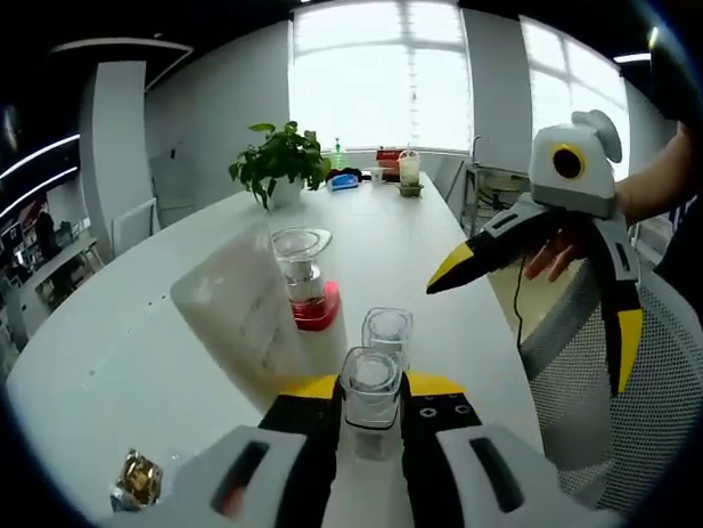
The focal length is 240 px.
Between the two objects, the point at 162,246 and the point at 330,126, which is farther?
the point at 330,126

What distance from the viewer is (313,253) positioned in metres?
0.128

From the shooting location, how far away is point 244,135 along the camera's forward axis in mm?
2183

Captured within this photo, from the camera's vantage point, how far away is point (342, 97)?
193.8cm

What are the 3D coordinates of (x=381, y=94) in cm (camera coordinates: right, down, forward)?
(26.5, -161.2, 186.2)

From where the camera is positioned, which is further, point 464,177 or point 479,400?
point 464,177

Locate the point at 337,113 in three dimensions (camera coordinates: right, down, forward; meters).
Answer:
(-0.146, -1.468, 2.025)

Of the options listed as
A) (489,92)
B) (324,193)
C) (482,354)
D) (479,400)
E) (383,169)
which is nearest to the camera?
(479,400)

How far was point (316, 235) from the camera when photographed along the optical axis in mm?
137

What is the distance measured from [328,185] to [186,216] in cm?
272.1

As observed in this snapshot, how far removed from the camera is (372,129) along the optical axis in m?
2.058

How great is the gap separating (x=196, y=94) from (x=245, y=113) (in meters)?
0.916

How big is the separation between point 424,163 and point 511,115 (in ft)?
3.535

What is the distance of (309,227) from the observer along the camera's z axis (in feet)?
2.121

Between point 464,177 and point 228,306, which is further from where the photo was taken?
point 464,177

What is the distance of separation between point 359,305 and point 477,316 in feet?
0.557

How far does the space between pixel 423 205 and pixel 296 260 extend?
0.745 metres

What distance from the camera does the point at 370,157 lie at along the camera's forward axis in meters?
2.169

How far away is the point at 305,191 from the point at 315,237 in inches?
42.66

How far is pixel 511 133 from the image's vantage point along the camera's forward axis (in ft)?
5.591

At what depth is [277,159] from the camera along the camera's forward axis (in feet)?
2.420

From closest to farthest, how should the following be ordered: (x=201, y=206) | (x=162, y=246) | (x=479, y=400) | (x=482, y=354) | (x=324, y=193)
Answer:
(x=479, y=400) → (x=482, y=354) → (x=162, y=246) → (x=324, y=193) → (x=201, y=206)

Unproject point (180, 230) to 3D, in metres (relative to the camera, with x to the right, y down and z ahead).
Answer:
(-0.677, -0.129, 0.770)
